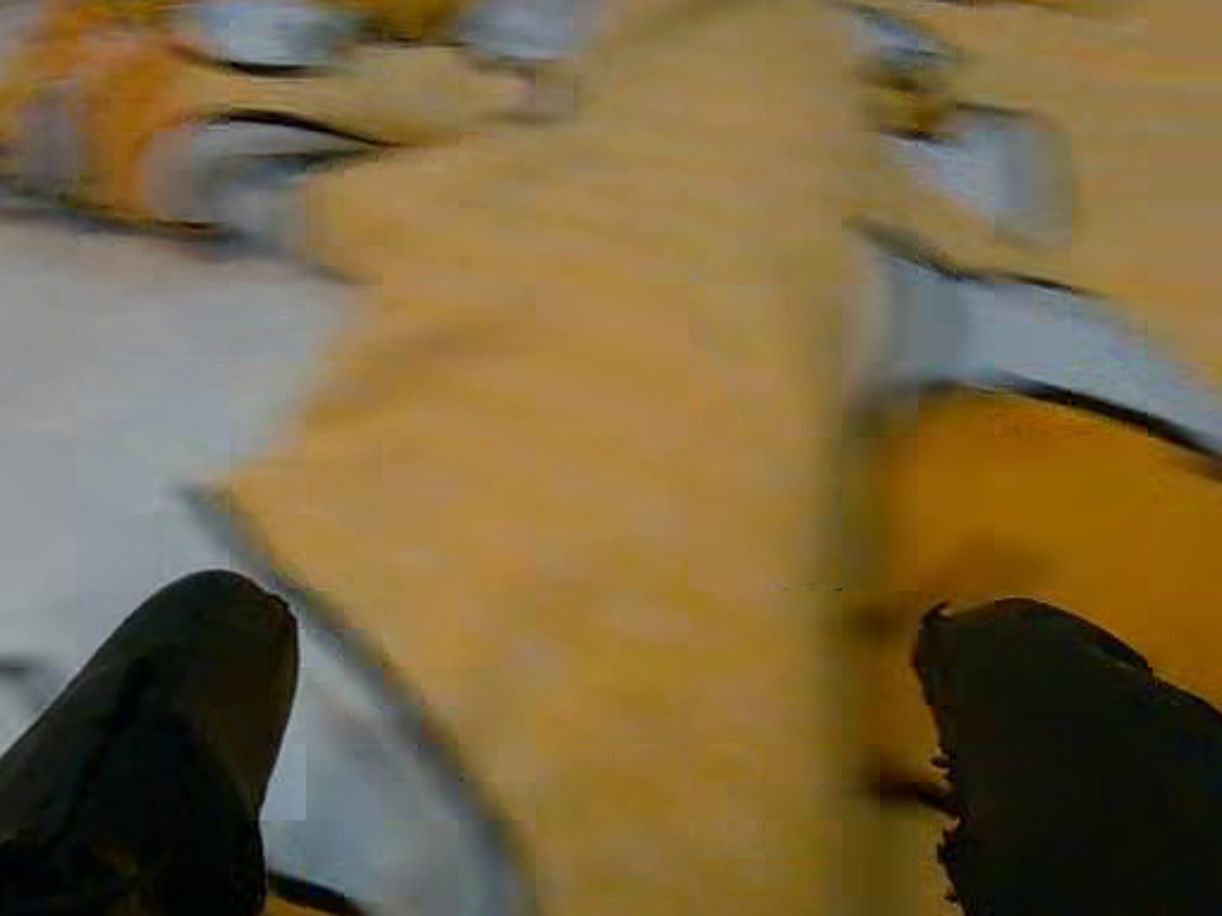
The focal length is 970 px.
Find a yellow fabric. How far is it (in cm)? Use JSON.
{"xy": [553, 486], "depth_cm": 23.3}
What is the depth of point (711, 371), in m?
0.239
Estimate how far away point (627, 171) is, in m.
0.302
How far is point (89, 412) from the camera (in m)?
0.392
